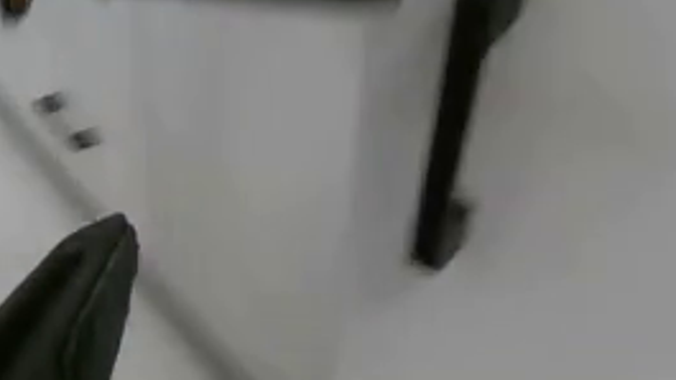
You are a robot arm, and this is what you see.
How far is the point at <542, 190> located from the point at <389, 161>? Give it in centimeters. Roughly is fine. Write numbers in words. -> Twelve centimetres.
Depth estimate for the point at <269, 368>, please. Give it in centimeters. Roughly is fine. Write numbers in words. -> Seventy-five centimetres.
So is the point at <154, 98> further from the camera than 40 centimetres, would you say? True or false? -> True.
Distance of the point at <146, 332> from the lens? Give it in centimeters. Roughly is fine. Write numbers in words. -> Ninety-seven centimetres.
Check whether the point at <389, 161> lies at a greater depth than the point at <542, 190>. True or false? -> True.
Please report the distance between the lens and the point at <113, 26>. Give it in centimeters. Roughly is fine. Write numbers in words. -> Seventy-six centimetres.
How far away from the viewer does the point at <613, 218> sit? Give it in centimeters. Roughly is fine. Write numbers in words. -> Thirty-four centimetres.
